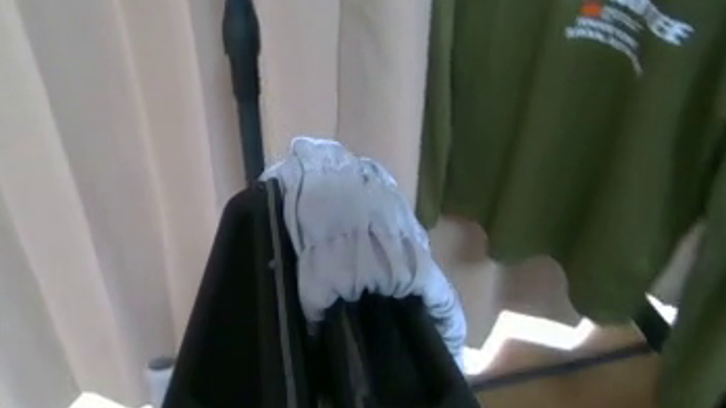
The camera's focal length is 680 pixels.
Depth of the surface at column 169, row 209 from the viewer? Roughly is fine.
Close to 38 inches.
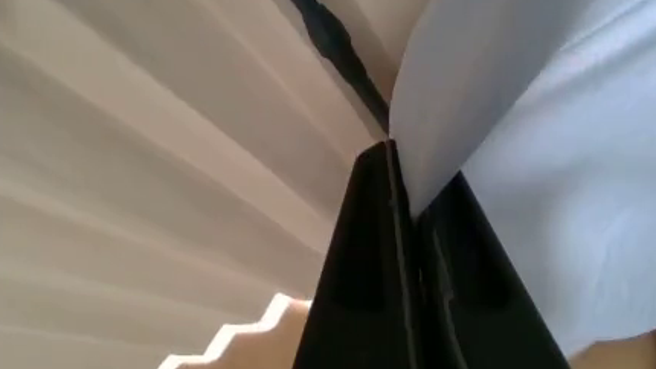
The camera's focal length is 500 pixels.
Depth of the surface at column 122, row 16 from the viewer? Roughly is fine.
Close to 23 inches.
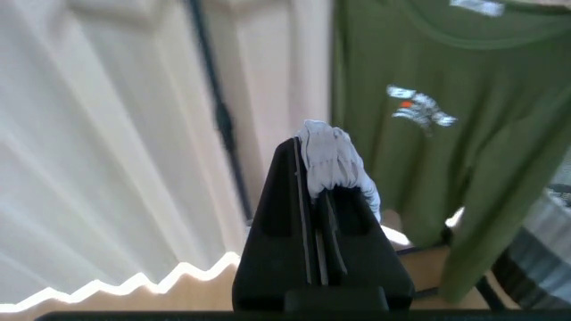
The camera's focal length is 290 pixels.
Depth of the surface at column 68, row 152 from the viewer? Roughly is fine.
Close to 28 inches.
